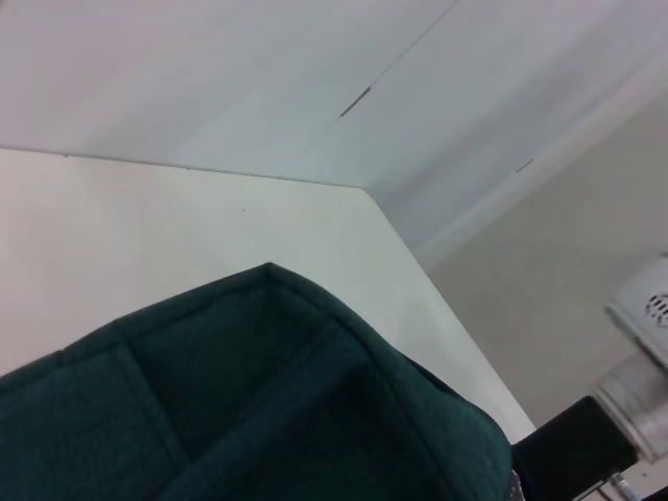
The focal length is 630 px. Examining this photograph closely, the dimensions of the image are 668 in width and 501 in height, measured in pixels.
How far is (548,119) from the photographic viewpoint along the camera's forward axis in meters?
1.060

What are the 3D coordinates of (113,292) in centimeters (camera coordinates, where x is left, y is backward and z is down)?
(14.5, -43.4, 2.7)

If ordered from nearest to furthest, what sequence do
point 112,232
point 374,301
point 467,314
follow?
point 112,232, point 374,301, point 467,314

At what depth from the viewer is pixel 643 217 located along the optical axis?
1.374 meters

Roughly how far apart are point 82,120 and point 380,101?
32.6 centimetres

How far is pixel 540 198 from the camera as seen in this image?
146.6 cm

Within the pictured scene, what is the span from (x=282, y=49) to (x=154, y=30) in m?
0.119

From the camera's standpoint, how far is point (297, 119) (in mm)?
619

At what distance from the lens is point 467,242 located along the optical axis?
1.562 m

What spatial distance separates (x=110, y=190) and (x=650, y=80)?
1062 millimetres

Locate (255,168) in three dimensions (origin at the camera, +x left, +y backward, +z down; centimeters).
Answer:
(7.5, -66.3, -8.9)

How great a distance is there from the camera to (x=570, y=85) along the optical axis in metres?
0.963

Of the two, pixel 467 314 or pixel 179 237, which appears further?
pixel 467 314

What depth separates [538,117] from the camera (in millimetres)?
1018

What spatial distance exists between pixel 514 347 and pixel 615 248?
322mm

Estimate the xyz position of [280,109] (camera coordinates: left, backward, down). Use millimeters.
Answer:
(43, -583, -132)

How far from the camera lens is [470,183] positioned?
1144 mm

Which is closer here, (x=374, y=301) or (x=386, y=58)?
(x=386, y=58)

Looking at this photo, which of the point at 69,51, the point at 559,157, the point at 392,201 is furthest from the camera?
the point at 559,157

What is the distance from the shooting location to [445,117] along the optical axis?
818mm

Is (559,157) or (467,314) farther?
(467,314)

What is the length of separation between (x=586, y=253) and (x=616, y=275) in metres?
0.078

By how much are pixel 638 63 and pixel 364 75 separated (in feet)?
2.145
